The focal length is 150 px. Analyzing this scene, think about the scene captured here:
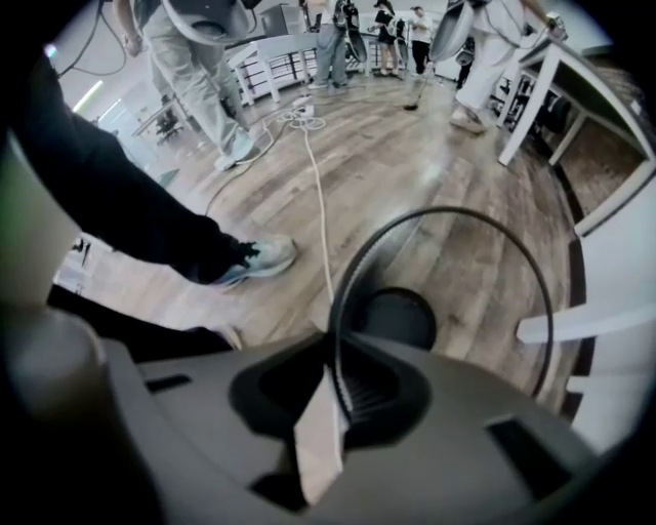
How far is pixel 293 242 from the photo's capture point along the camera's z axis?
0.45m

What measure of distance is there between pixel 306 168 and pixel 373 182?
11.38 inches

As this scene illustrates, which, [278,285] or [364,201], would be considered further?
[364,201]

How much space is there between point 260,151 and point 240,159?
0.13 metres

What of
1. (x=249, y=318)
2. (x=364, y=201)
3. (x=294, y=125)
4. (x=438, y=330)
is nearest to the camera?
(x=438, y=330)

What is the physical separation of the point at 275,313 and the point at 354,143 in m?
0.81

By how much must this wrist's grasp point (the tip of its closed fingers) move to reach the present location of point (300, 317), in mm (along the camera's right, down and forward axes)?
(-71, 96, 258)

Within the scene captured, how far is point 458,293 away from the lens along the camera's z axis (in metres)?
0.33

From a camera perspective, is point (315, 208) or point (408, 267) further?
point (315, 208)

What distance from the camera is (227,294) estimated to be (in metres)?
0.41

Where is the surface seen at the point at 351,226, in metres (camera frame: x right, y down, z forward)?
(0.058, -0.096, 0.451)

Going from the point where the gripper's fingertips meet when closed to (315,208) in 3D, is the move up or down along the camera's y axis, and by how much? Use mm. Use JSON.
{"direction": "up", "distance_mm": 218}

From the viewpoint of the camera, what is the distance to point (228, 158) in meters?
0.71

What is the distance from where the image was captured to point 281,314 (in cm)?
37.2

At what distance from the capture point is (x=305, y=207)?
0.50 metres

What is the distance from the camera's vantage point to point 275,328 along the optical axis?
35.9 centimetres

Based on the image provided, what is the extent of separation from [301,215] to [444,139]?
36.77 inches

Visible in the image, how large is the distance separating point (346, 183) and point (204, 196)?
2.419 feet

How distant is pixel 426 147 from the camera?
0.60 metres

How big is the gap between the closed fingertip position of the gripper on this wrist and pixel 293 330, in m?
0.29

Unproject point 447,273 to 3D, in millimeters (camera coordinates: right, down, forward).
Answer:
(314, 41, 358)

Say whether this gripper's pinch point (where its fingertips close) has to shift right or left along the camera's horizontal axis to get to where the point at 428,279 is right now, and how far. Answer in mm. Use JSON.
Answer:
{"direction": "right", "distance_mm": 261}

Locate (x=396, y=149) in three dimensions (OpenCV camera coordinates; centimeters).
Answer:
(30.3, -51.4, 60.3)

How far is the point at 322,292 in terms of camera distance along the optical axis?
38.2 centimetres

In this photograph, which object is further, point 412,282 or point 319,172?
point 319,172

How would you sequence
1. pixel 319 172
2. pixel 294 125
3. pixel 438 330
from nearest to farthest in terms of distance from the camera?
pixel 438 330 → pixel 319 172 → pixel 294 125

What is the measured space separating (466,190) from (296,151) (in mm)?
794
